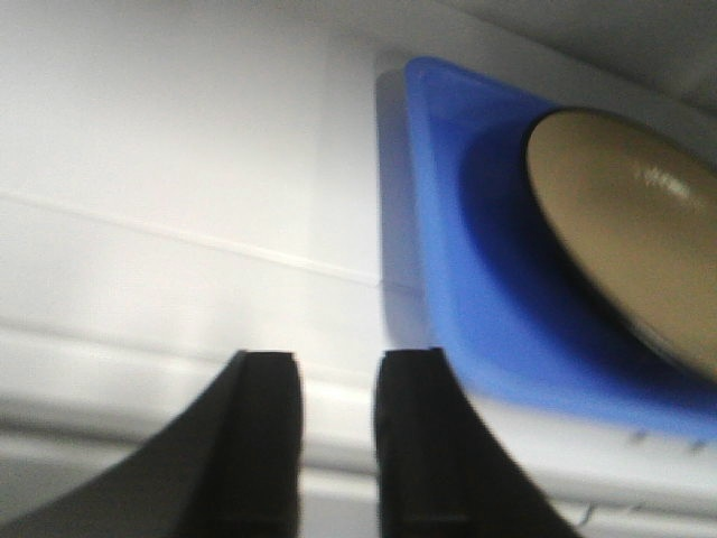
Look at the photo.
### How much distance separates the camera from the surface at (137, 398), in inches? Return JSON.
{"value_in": 8.6}

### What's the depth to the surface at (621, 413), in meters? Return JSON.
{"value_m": 0.264}

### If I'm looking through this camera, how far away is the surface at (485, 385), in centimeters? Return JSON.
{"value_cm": 24.2}

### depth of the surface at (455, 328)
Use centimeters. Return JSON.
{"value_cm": 24.9}

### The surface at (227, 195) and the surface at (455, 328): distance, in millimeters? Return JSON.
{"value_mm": 139}

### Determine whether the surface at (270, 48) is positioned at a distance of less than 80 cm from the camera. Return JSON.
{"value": true}

